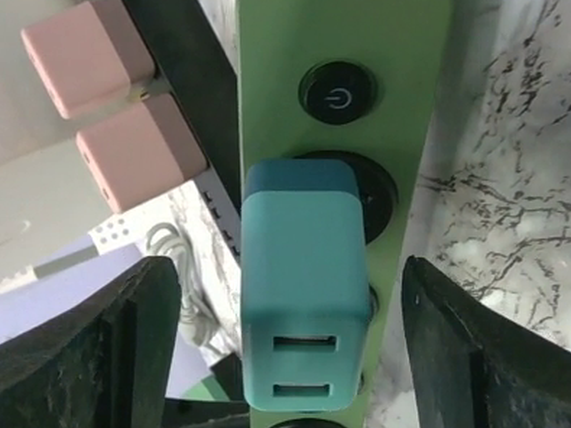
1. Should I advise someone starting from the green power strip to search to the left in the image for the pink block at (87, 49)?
yes
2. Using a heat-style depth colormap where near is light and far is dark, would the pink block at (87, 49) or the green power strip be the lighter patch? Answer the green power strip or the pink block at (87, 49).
the green power strip
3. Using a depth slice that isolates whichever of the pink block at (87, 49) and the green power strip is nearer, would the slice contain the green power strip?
yes
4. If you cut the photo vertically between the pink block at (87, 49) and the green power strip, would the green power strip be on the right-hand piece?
yes
